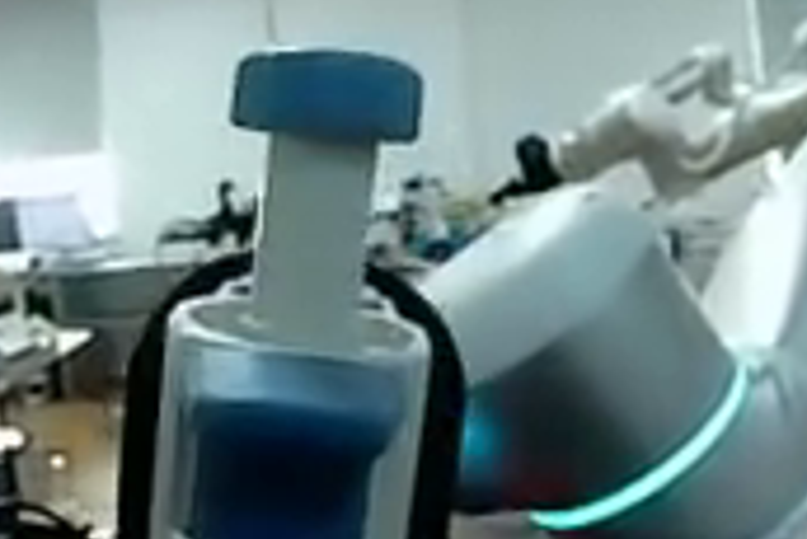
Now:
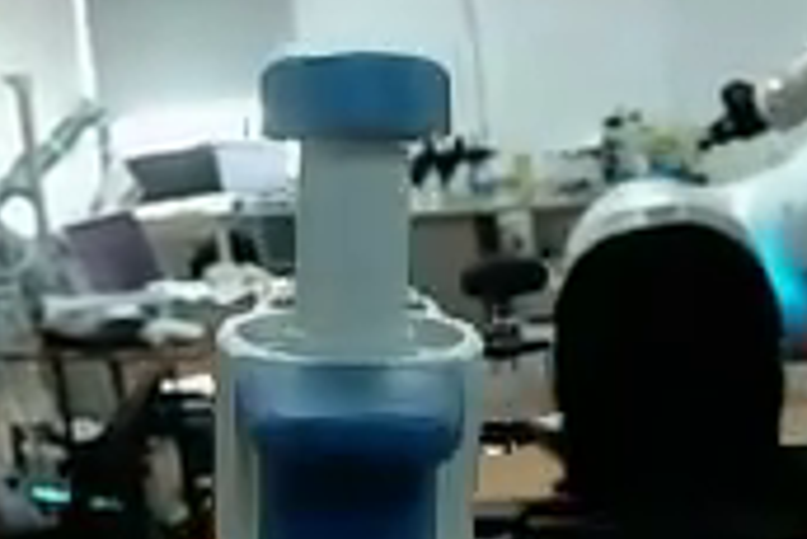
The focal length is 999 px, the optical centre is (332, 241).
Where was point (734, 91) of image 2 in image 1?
[528, 146]
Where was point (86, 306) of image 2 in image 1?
out of view
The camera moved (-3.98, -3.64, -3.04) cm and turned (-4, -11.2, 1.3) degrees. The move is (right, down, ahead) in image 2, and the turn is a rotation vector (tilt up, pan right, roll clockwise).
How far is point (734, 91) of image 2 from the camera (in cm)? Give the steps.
Match in image 1: (528, 146)
Lens distortion: too large to triangulate
Depth by eye ≈ 178.8 cm
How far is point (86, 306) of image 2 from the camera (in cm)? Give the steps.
Match in image 1: out of view, so can't triangulate
Depth by eye ≈ 215.2 cm
